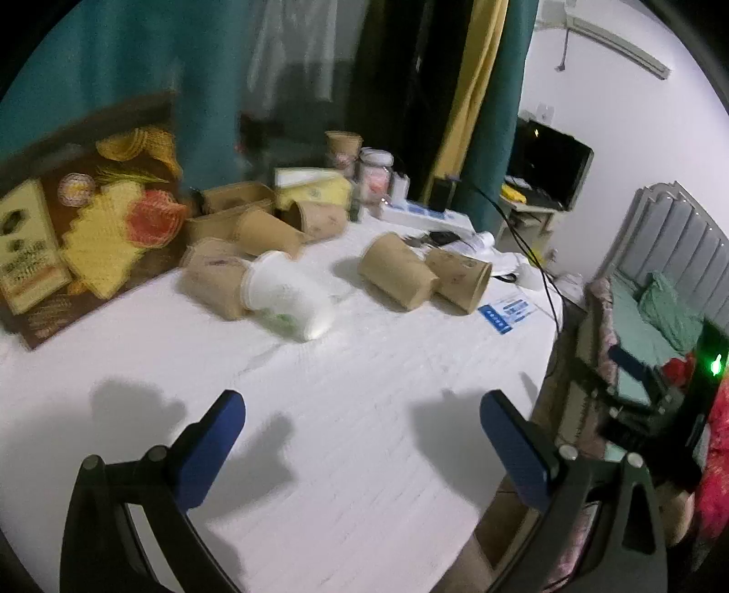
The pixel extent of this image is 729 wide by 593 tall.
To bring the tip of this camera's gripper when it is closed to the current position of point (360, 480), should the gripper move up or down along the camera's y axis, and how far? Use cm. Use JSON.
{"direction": "down", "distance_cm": 10.3}

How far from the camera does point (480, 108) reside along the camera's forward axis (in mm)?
730

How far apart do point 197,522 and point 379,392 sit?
0.685ft

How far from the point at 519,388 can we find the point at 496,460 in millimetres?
101

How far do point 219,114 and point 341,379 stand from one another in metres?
0.434

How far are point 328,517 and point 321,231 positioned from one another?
0.366 m

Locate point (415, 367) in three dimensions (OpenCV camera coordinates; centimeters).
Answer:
(5.8, 6.1, 29.2)

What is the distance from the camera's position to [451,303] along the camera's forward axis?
1.236ft

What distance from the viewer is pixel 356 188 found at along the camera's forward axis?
558mm

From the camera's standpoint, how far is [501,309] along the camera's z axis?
1.260 ft

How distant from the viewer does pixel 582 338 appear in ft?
4.120

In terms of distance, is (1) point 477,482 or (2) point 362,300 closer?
(1) point 477,482

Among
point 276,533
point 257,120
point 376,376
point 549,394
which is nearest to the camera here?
point 276,533

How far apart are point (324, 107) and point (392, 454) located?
4.254 feet

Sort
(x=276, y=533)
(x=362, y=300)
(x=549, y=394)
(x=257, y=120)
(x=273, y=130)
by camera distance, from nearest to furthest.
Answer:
(x=276, y=533), (x=362, y=300), (x=257, y=120), (x=273, y=130), (x=549, y=394)

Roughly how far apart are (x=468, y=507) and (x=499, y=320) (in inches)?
10.24

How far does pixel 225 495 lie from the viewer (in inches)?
6.60

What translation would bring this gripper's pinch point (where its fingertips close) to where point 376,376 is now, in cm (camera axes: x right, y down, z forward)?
(1.5, 3.1, 14.7)

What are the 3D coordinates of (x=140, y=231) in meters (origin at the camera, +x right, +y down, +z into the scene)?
(-0.290, -0.104, 0.272)

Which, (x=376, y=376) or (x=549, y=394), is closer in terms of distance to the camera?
(x=376, y=376)

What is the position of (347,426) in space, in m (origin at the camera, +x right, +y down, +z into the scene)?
(-0.012, 0.102, 0.234)

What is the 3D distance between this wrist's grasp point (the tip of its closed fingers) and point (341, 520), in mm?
134

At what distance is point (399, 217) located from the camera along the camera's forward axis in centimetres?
52.0

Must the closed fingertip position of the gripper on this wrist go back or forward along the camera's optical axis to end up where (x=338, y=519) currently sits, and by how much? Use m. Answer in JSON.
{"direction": "forward", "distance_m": 0.041}

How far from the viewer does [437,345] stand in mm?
317

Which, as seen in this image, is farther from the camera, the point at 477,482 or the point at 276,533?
the point at 477,482

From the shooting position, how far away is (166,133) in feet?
0.747
